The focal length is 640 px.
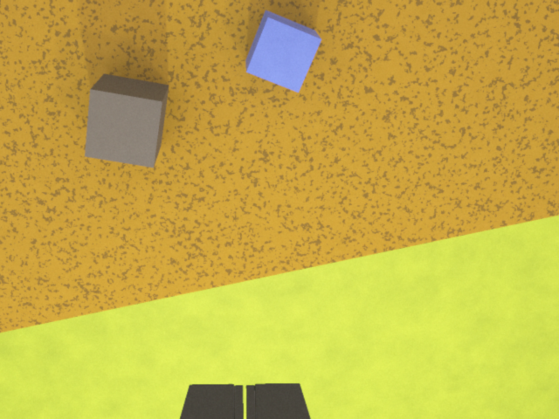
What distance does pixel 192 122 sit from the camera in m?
0.446

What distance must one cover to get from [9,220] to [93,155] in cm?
11.2

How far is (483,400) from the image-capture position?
1.347 metres

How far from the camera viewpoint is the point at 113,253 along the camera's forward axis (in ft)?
1.588

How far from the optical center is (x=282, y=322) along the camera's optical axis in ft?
4.065

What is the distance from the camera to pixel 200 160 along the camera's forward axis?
45.7 centimetres

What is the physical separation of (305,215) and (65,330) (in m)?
0.885

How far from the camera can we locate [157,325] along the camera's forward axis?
122.5 cm

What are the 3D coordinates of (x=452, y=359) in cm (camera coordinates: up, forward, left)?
(-30.0, 129.9, -34.6)

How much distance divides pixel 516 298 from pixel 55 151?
103.1 cm

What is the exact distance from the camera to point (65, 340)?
122.7 centimetres

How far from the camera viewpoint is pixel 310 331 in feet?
4.105

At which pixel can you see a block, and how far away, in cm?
(282, 51), 39.4 cm

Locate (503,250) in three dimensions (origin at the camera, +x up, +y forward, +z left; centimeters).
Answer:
(-7.7, 120.2, -41.4)

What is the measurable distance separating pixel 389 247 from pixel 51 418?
41.82 inches
